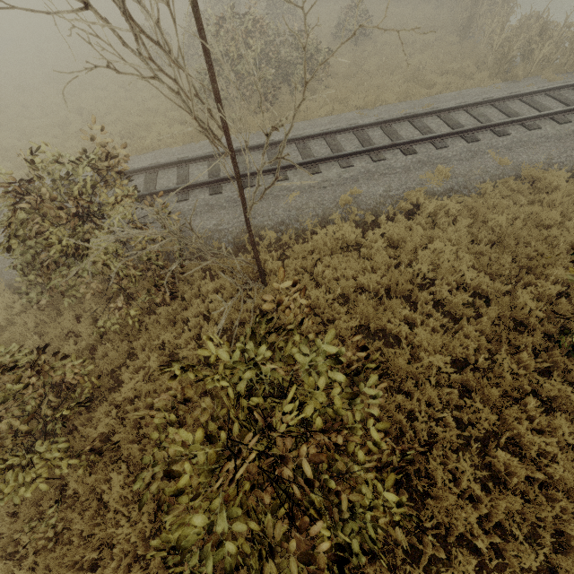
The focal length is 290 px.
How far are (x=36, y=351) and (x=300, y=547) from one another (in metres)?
4.47

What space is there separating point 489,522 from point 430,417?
155cm

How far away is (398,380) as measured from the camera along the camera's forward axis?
5621mm

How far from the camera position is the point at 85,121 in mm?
14188

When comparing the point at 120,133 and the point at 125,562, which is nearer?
the point at 125,562

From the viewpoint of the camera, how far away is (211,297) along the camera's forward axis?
6.89m

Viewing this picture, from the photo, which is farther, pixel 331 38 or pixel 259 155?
pixel 331 38

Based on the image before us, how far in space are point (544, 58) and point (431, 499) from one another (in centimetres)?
1723

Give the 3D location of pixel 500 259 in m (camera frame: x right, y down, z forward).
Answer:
(5.16, -0.66, 6.93)

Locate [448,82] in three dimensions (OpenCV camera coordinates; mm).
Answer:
(7051, -8926, 12500)

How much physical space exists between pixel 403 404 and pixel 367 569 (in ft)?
7.77

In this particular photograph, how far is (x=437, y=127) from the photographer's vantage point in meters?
9.80

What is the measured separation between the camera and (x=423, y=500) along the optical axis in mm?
4617

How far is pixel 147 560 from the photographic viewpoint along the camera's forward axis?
167 inches

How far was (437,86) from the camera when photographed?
12062mm

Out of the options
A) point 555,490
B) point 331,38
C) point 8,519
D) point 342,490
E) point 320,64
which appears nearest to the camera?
point 342,490

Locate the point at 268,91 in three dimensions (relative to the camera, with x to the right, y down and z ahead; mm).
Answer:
(-750, -7954, 11703)

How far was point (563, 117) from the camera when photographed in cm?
935

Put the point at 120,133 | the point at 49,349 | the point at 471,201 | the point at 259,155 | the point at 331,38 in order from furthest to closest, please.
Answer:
the point at 331,38 → the point at 120,133 → the point at 259,155 → the point at 471,201 → the point at 49,349

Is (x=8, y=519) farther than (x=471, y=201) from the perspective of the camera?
No

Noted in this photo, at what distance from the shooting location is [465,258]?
6984 mm

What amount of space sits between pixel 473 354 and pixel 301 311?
359cm

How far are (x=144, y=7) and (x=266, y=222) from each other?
5.10m
